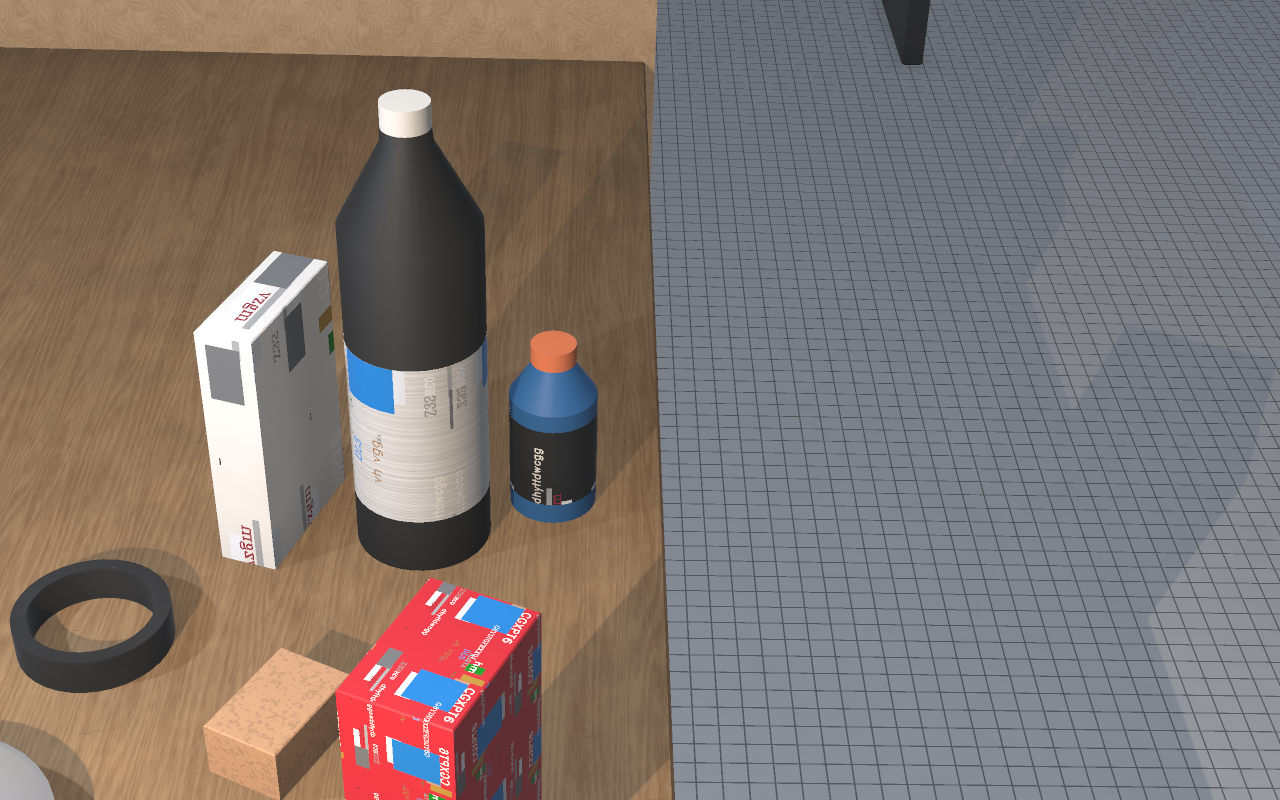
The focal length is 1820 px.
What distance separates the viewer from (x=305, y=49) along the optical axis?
1.818m

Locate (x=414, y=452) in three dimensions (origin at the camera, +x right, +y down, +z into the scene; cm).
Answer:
(-13.9, 3.2, 112.0)

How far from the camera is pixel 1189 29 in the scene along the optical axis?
3.522m

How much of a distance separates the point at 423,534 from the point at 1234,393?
5.379 feet

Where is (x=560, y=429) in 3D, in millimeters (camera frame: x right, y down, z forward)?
(-51, 19, 1175)

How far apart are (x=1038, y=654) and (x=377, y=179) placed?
48.79 inches

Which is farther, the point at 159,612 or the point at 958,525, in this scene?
the point at 958,525

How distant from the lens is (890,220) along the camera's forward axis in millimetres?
2859

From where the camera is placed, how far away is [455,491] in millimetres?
1147

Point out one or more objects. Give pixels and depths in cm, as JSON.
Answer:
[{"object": "box", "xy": [271, 407], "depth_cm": 111.4}]

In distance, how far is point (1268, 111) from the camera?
3230 millimetres

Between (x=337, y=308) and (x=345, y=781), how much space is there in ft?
2.036

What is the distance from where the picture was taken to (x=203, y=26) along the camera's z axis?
1.802m

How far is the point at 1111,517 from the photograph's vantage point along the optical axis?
225.4 centimetres

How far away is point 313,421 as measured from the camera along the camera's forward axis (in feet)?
3.869

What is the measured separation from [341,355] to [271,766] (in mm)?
449
